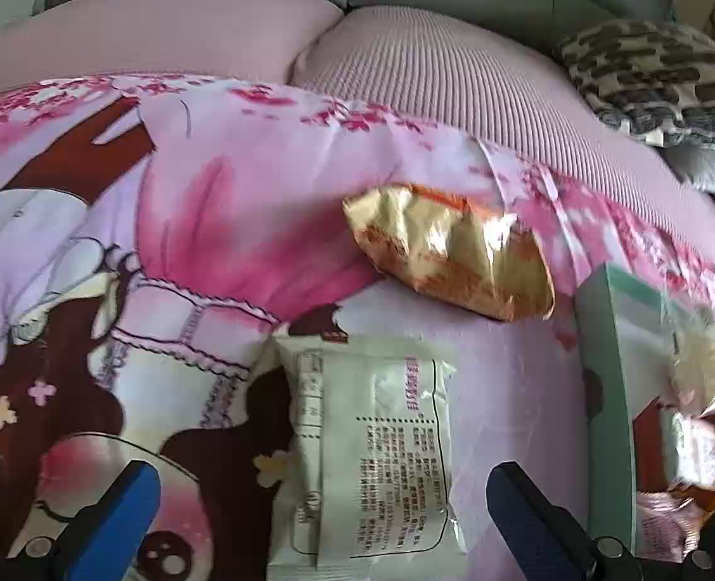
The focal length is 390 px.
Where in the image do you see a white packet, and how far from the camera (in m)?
[367,463], 0.104 m

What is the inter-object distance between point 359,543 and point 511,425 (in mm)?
80

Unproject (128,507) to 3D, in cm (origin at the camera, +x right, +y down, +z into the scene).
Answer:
(-5.6, 5.2, 7.3)

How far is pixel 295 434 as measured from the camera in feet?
0.351

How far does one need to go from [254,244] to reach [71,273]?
0.266ft

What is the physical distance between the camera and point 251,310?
0.145m

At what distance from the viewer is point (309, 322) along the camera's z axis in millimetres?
148

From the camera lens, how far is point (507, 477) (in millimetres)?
92

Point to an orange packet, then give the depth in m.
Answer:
(450, 248), 0.151 m

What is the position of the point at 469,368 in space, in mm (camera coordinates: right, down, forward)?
(46, 31, 153)

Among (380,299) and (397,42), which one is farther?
(397,42)

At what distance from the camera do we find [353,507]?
96 millimetres

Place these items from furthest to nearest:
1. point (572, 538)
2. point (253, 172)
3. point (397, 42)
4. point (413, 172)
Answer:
point (397, 42)
point (413, 172)
point (253, 172)
point (572, 538)

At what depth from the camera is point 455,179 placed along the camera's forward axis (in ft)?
0.762

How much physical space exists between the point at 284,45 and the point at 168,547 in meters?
0.495

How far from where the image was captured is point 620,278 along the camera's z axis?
182 millimetres

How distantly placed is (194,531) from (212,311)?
0.263ft

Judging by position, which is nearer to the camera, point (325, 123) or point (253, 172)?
point (253, 172)

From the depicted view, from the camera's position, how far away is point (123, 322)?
0.128 meters
